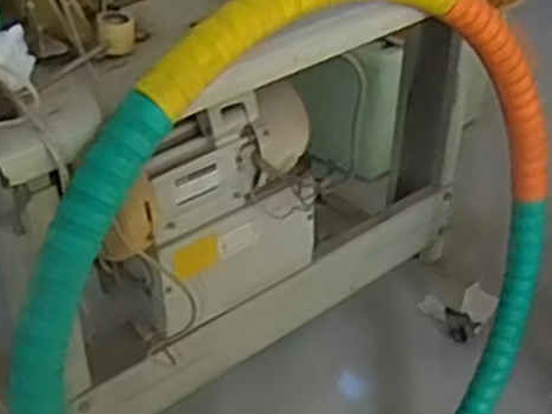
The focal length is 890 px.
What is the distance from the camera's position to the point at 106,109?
852 millimetres

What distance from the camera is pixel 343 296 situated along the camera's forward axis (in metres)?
1.55

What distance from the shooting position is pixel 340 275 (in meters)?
1.52

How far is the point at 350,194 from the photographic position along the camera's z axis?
7.180 ft

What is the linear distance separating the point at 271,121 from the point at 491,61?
306 mm

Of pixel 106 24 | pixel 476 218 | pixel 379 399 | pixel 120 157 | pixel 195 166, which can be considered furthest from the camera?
pixel 476 218

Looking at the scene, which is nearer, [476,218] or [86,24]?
[86,24]

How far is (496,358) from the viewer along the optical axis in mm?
1404

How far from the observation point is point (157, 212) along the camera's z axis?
39.68 inches

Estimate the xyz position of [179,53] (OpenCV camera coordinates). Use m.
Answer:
(-0.087, -0.138, 0.822)

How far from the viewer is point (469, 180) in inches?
91.84

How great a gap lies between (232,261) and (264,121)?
18.4cm

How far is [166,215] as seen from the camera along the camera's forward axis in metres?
1.04

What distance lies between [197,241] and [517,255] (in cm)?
56.3

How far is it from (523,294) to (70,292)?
809 mm

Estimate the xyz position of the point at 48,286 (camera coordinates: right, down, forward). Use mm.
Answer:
(-202, 71, 791)

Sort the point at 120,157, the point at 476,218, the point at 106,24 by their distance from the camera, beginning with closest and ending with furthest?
1. the point at 120,157
2. the point at 106,24
3. the point at 476,218

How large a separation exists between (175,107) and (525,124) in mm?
597

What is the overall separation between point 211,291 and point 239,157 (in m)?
0.17

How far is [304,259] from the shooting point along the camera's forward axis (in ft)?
4.07

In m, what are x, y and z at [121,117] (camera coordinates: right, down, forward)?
(-0.139, -0.080, 0.813)

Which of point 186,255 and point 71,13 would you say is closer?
point 71,13
